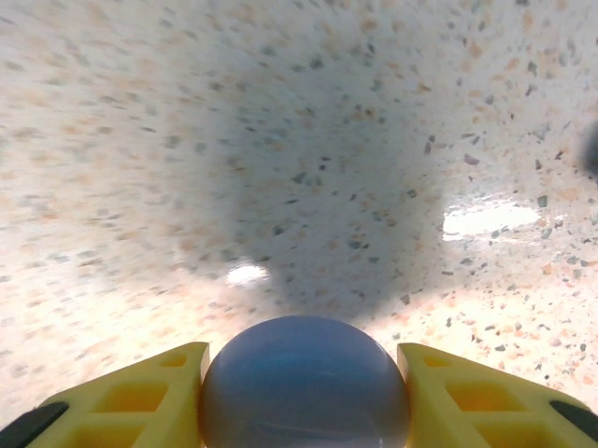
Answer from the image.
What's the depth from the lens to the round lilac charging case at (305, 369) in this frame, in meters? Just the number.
0.073
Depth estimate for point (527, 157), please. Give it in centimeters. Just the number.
9.3
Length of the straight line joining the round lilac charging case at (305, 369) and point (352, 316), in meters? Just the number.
0.049
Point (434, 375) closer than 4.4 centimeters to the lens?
No
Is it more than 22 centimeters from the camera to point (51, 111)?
No
